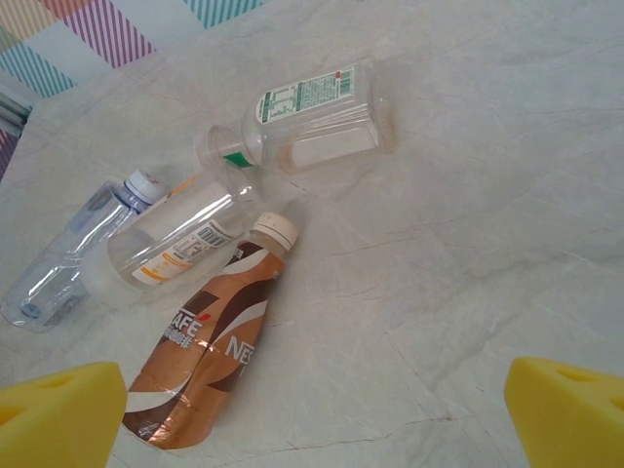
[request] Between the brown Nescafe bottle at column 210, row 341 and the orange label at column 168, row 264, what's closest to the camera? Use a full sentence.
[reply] Comparing how far the brown Nescafe bottle at column 210, row 341 and the orange label at column 168, row 264 are from the camera, the nearer is the brown Nescafe bottle.
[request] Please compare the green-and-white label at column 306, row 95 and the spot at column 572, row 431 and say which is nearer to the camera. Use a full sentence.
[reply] Between the green-and-white label at column 306, row 95 and the spot at column 572, row 431, the one more in the foreground is the spot at column 572, row 431.
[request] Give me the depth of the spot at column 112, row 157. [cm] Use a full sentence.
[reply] The estimated depth of the spot at column 112, row 157 from the camera is 46.0 centimetres.
